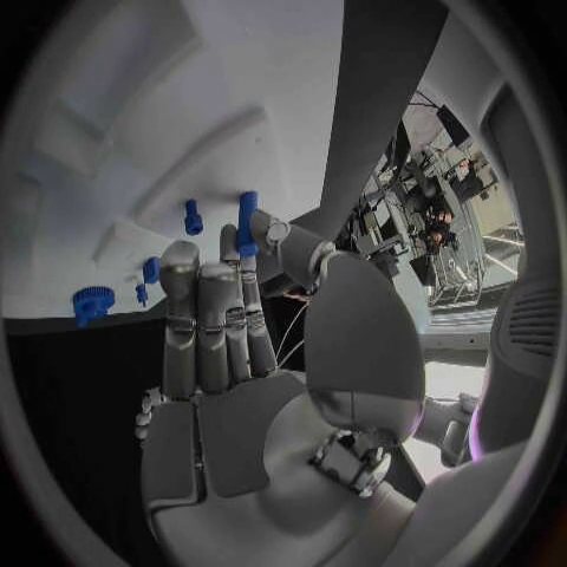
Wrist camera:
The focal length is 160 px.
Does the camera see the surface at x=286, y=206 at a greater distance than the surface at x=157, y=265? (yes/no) Yes.
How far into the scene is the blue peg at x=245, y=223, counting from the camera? The blue peg at x=245, y=223 lies at roughly 116 millimeters from the camera.
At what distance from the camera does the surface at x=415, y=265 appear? In camera coordinates, the surface at x=415, y=265 has a depth of 2072 millimeters.
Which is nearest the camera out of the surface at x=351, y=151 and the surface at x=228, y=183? Of the surface at x=351, y=151 and the surface at x=228, y=183, the lower depth value goes to the surface at x=228, y=183.
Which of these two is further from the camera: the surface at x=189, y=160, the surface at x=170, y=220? Comparing the surface at x=170, y=220 and the surface at x=189, y=160, the more distant object is the surface at x=170, y=220.
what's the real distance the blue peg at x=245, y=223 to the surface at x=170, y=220 The straight-line distance between the blue peg at x=245, y=223 and the surface at x=170, y=220 is 64 millimeters.
